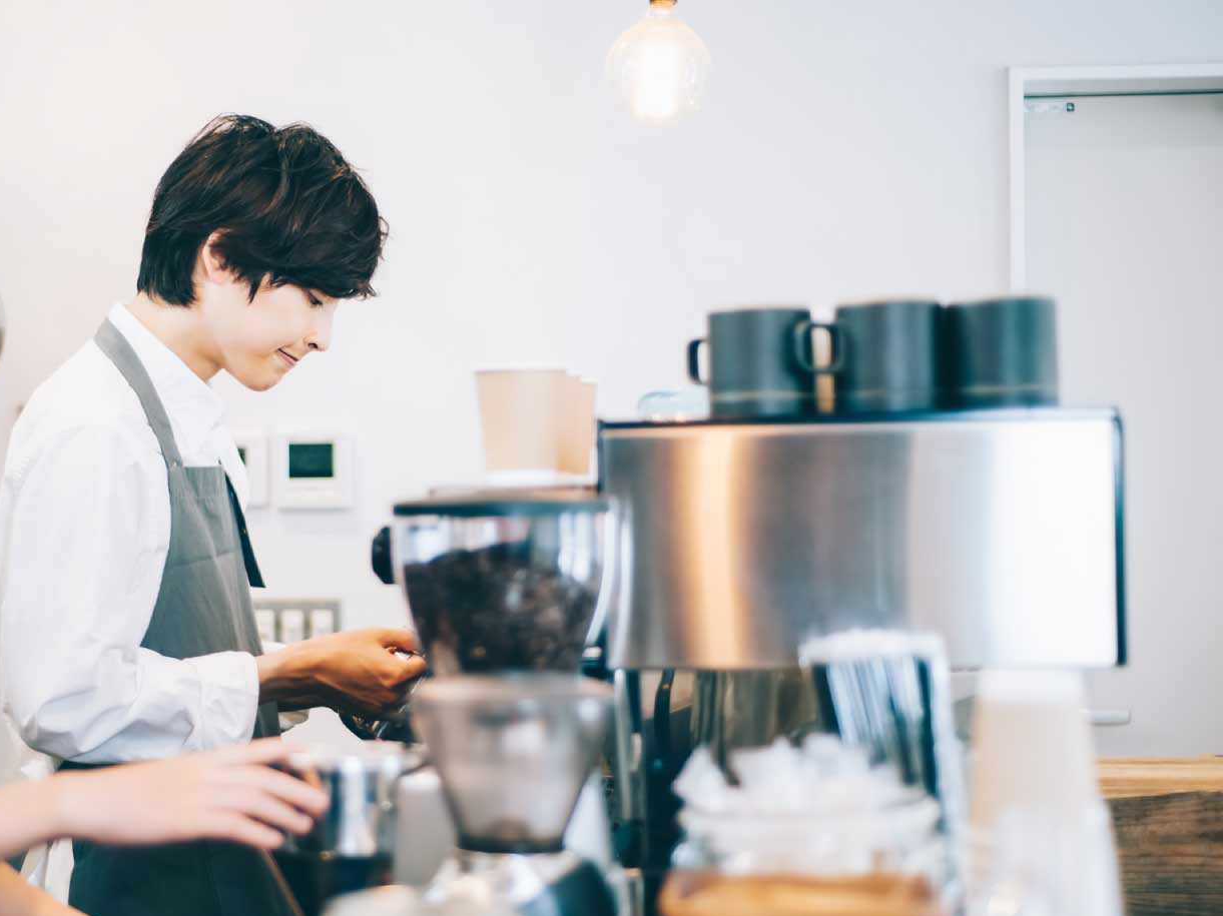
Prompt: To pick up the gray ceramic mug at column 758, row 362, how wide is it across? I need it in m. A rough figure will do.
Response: Close to 0.08 metres.

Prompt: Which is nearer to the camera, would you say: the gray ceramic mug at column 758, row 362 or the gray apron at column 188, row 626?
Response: It looks like the gray ceramic mug is nearer.

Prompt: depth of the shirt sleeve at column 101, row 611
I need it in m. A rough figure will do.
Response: 2.04 metres, roughly.

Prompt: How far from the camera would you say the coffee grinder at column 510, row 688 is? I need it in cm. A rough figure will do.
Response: I'd say 148 centimetres.

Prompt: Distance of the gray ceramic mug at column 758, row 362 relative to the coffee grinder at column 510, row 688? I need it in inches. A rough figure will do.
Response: Estimated: 14 inches.

